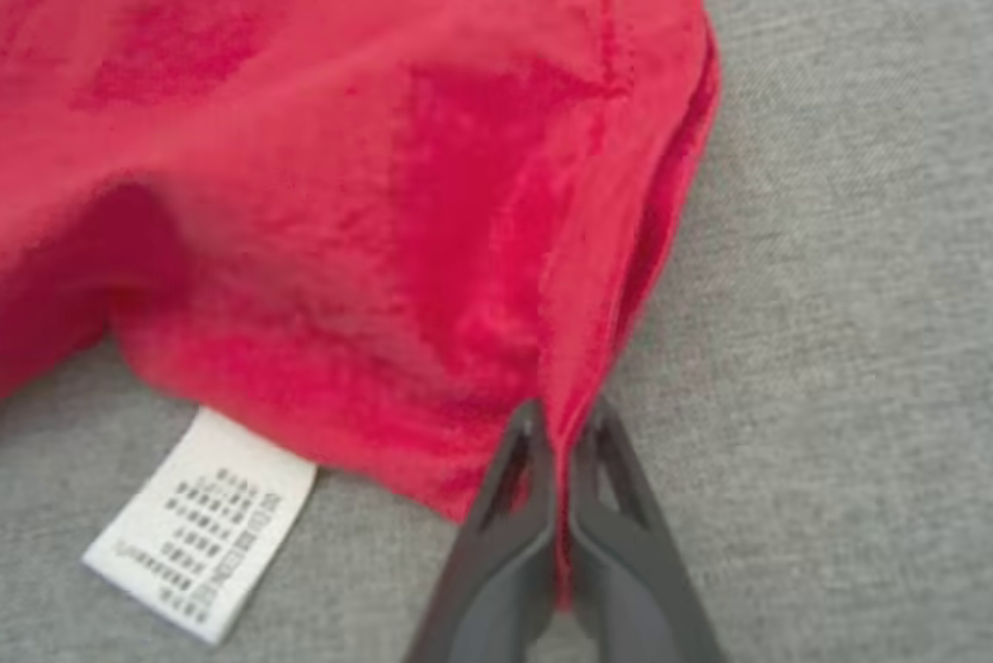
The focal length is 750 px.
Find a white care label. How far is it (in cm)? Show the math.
Pixel: (201, 523)
Opposite edges: (147, 607), (255, 435)
Apparent size = √((255 - 147)² + (607 - 435)²) = 203 px
Actual size ≈ 2.9 cm
Distance = focal length · actual size / apparent size = 750 · 2.9 / 203 = 10.7 cm
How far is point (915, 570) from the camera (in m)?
0.092
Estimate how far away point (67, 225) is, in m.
0.115
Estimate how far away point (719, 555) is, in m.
0.097
